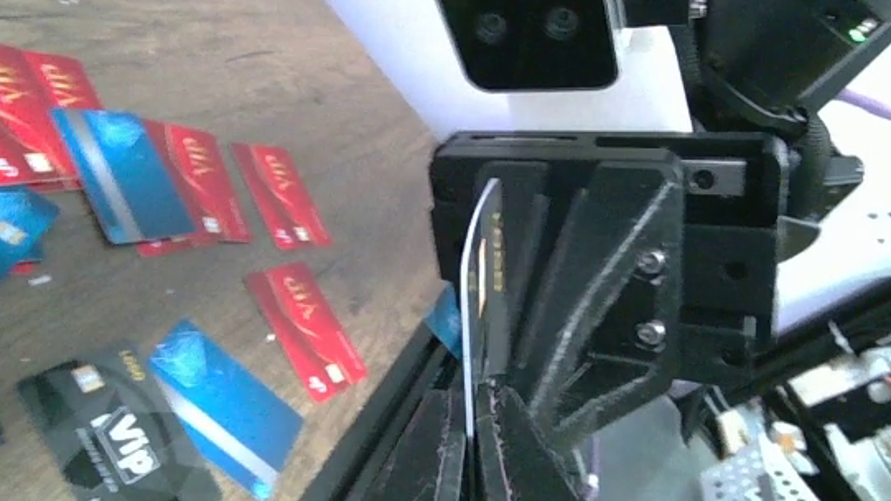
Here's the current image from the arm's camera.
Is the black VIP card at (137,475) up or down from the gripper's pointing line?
Move down.
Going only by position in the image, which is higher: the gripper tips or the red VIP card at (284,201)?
In the image, the red VIP card at (284,201) appears higher than the gripper tips.
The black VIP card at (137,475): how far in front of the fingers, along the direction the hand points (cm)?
About 12.0 cm.
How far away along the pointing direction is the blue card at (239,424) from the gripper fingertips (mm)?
168 mm ahead.
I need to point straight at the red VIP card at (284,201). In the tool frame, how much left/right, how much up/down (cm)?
It's 12.8 cm to the left and 12.3 cm down in the gripper's frame.
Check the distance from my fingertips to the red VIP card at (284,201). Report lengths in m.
I'd put it at 0.376 m.
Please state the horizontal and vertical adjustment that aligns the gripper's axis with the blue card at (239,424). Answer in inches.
In gripper coordinates, pointing the fingers straight at the blue card at (239,424) calls for a shift of 4.5 in to the left and 6.5 in down.
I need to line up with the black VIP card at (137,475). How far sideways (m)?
0.138 m to the left or so.
